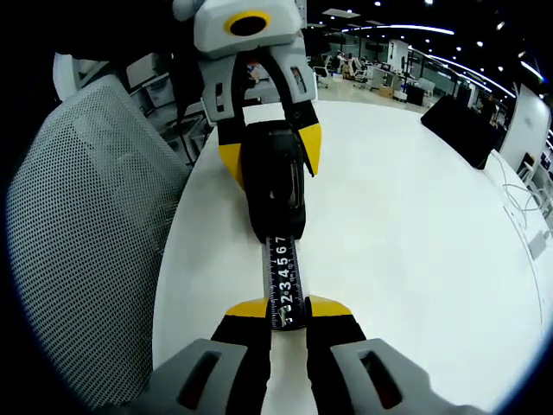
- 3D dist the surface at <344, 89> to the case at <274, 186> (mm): 4366
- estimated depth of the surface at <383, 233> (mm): 159
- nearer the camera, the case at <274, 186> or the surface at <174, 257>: case at <274, 186>
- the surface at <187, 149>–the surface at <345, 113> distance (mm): 1106
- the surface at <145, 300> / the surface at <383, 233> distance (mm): 247
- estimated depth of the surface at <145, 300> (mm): 131
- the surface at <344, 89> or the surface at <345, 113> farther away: surface at <344, 89>
